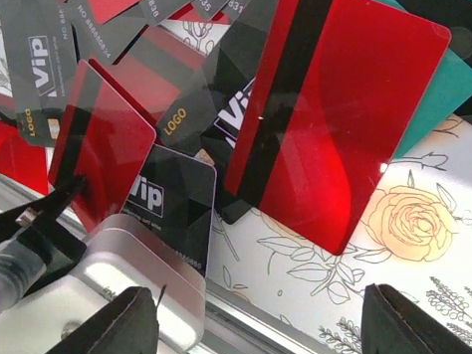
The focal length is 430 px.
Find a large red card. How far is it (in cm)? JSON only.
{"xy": [352, 54], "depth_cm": 13.3}
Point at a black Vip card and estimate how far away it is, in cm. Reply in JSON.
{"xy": [173, 192], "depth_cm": 19.1}
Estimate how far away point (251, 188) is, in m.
0.168
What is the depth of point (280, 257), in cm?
17.1
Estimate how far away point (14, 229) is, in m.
0.172
